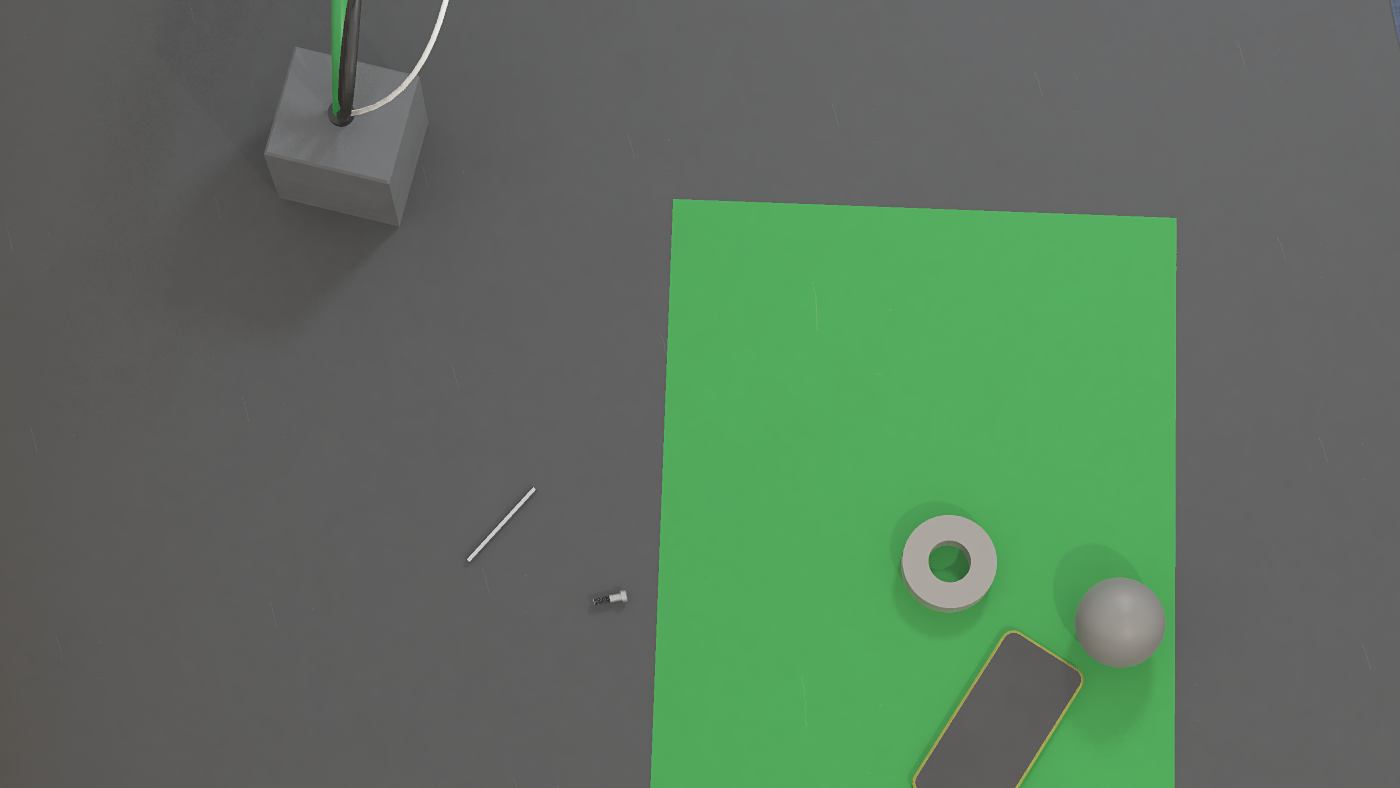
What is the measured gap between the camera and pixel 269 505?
8.708 feet

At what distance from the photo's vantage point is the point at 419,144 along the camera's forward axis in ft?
8.88

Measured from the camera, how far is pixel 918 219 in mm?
2713

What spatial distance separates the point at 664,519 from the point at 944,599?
8.62 inches

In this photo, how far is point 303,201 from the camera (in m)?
2.70

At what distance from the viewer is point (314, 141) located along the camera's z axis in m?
2.60

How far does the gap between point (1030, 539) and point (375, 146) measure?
1.876 ft

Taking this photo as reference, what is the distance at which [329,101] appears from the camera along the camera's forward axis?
8.562 ft

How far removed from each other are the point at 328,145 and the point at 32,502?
35.3 centimetres

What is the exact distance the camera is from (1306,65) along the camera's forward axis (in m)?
2.75

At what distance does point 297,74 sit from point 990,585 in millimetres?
640

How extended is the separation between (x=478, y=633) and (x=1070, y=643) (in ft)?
1.45

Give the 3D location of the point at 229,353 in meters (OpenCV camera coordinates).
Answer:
(-0.358, -0.031, 2.681)

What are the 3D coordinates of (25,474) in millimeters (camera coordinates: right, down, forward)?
(-508, 61, 2657)

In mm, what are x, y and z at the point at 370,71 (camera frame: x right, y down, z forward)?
(-244, -239, 2616)

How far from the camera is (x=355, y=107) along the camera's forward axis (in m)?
2.61

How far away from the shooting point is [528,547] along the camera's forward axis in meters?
2.65

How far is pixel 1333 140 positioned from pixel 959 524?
1.407 ft
